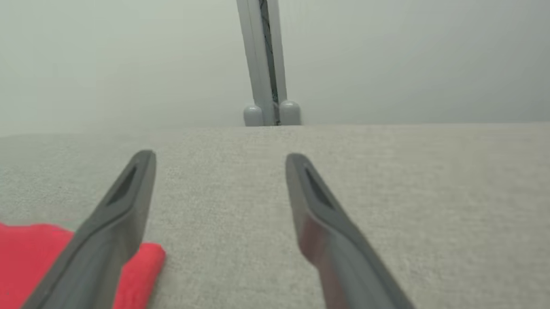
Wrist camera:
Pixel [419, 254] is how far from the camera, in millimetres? ~205 millimetres.
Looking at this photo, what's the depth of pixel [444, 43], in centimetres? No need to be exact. ~55 centimetres.
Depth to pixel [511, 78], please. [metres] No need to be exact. ~0.56 metres.
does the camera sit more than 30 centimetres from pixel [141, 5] Yes.
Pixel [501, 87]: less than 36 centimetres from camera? No.
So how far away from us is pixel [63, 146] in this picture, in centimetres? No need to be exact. ~40 centimetres.
